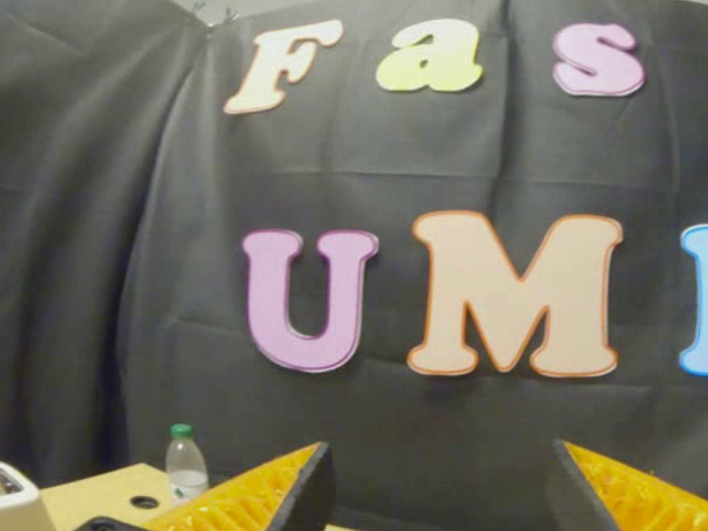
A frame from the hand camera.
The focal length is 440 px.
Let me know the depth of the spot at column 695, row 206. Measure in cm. 60.0 centimeters
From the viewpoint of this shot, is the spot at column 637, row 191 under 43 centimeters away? no
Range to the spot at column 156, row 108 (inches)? 43.3 inches
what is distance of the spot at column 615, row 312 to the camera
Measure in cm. 62.5 centimeters
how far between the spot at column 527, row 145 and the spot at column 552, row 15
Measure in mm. 430 millimeters
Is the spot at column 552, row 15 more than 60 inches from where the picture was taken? no
